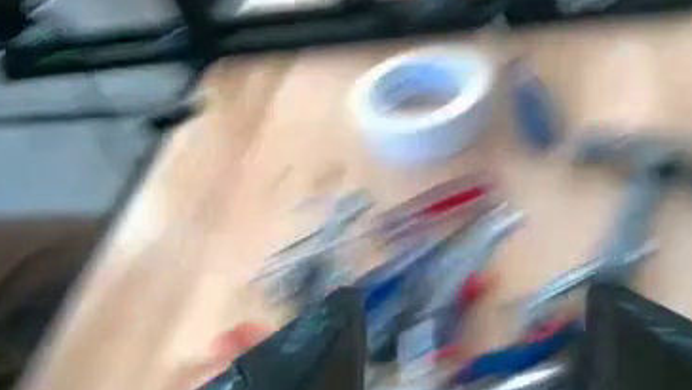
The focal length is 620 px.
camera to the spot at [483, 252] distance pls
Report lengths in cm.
42.0 cm
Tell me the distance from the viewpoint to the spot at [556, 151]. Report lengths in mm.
480 mm
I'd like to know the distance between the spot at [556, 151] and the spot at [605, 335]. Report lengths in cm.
41.2 cm
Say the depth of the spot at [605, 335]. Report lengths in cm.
9.3 cm
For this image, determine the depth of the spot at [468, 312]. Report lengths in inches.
15.3 in
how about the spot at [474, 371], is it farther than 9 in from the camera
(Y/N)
Y
